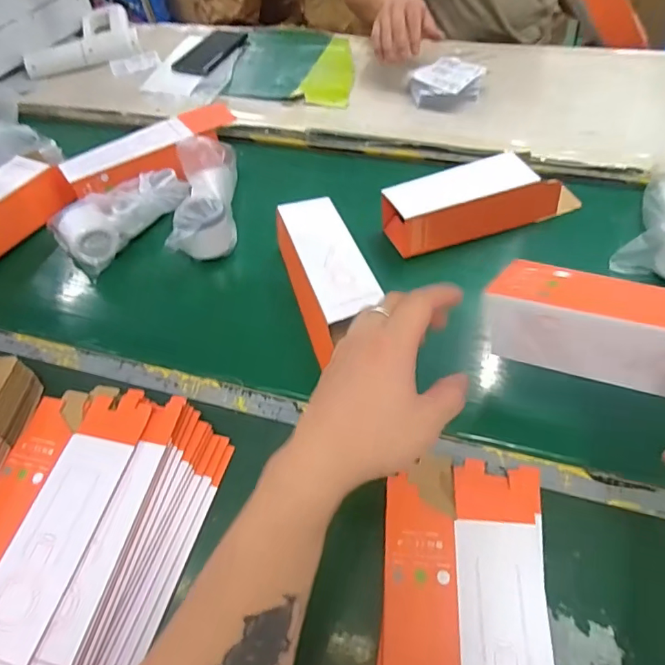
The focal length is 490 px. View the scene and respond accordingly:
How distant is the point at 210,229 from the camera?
57.2 centimetres

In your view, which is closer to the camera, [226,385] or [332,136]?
[226,385]

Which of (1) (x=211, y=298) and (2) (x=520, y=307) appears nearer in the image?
(2) (x=520, y=307)

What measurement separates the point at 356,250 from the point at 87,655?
41.2 centimetres

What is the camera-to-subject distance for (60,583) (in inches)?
14.15

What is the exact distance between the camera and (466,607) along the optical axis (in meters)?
0.355

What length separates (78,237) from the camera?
57.7 cm

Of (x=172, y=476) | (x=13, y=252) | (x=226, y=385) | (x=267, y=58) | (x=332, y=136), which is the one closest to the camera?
(x=172, y=476)

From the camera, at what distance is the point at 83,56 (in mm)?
903

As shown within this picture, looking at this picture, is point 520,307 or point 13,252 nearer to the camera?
point 520,307

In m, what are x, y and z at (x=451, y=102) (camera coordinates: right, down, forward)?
(0.179, -0.346, 0.744)

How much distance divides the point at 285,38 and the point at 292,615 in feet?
3.148

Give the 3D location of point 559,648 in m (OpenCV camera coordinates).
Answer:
(0.160, 0.222, 0.347)

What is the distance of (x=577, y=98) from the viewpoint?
2.418 ft

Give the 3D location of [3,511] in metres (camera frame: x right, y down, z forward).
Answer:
(-0.264, 0.144, 0.396)

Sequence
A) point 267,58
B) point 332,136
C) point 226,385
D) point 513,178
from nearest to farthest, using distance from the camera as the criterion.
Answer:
point 226,385
point 513,178
point 332,136
point 267,58

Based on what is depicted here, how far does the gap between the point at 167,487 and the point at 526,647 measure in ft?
0.958

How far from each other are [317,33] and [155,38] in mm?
309

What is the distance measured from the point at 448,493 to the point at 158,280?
1.443 feet

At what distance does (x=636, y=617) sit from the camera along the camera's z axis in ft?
1.178

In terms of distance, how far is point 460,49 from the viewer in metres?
0.855

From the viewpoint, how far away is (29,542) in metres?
0.376

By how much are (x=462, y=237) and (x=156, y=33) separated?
76.8 cm
